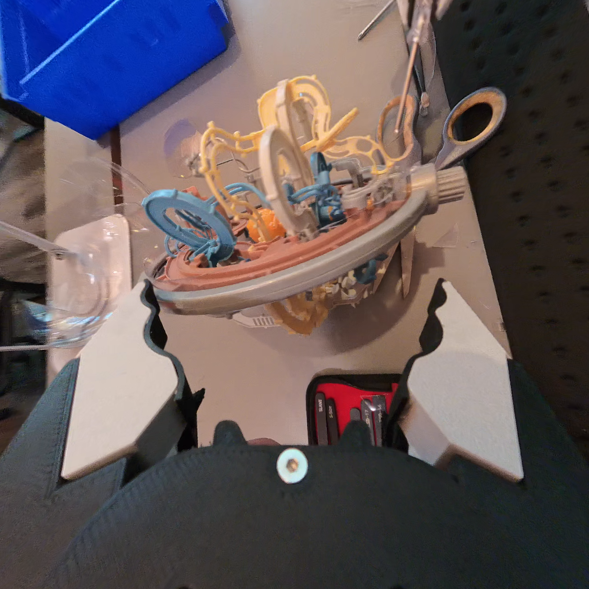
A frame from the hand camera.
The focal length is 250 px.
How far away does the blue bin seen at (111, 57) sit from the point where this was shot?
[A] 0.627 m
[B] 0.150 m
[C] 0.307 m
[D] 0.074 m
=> [C]
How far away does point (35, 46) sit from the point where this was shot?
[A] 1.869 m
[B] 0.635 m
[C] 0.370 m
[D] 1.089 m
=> [C]
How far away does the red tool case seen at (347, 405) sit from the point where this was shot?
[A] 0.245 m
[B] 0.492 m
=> [A]
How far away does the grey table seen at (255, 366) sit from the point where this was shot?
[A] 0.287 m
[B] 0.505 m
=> [A]
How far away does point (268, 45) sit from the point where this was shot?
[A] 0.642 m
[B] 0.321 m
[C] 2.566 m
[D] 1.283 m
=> [B]
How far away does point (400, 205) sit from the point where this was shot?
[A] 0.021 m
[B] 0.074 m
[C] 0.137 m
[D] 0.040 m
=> [C]
